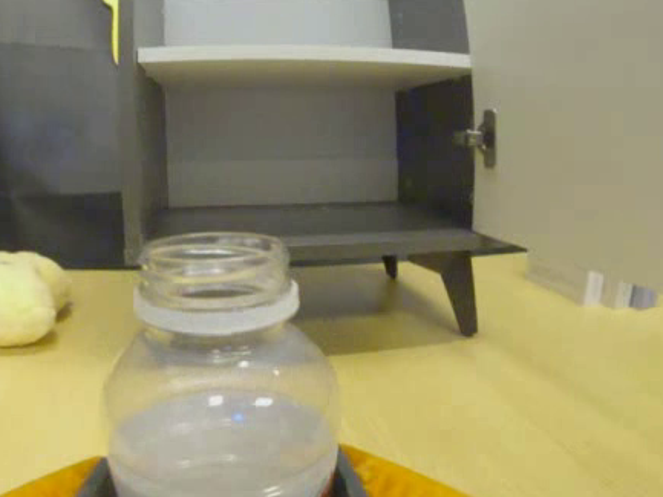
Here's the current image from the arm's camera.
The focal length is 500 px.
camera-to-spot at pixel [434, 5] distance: 56 centimetres
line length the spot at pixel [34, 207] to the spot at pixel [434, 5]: 93 centimetres
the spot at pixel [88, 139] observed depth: 96 centimetres
